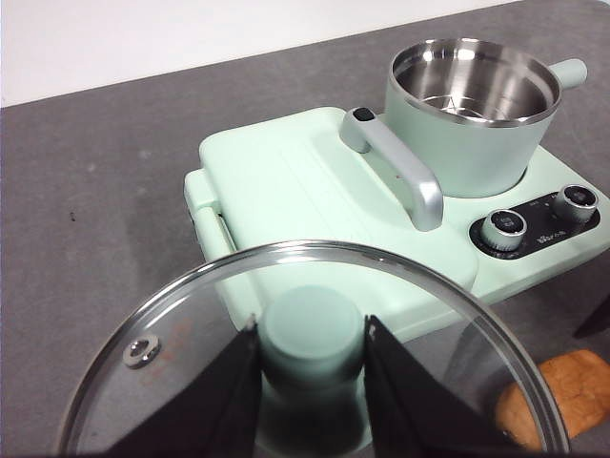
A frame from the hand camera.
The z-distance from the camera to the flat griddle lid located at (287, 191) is 376 mm.
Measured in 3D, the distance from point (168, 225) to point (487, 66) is 380 mm.
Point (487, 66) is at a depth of 459 mm.
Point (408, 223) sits 350 mm from the camera.
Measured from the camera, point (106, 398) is 151 mm away.
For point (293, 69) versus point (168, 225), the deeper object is point (293, 69).
